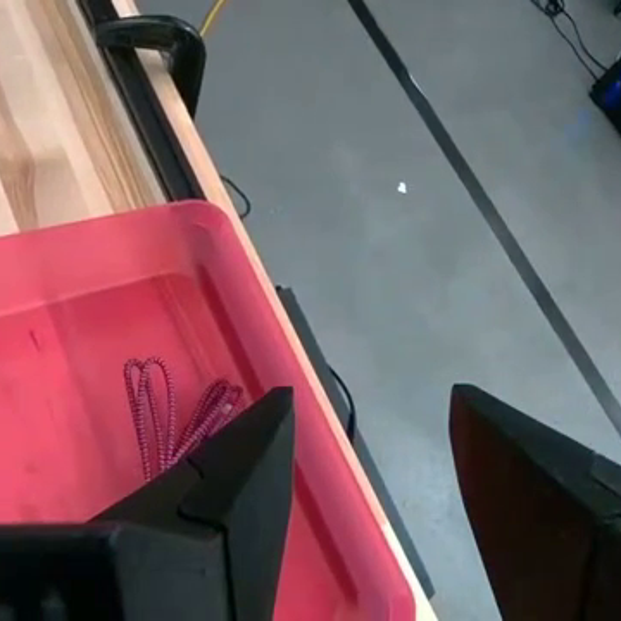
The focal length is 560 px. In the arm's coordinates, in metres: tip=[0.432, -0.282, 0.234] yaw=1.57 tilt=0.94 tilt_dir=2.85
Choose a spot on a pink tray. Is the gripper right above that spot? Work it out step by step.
Pink tray: at (23, 328)
Spot straight below the gripper: (182, 554)
Error right in the image ≈ -0.106 m
Error up in the image ≈ 0.114 m
Image right, in the arm's axes = (cos(yaw), sin(yaw)) = (cos(1.57), sin(1.57)) = (0.001, 1.000)
Image up, in the arm's axes = (-sin(yaw), cos(yaw)) = (-1.000, 0.001)
Move = error right × image right + error up × image up = -0.106 × (0.001, 1.000) + 0.114 × (-1.000, 0.001) = (-0.114, -0.106) m
Goal = tip + move = (0.432, -0.282) + (-0.114, -0.106) = (0.318, -0.388) m
Length of the move = √((-0.114)² + (-0.106)²) = 0.156 m
Lined up (within 0.02 m)? 0.156 ≥ 0.02, so no
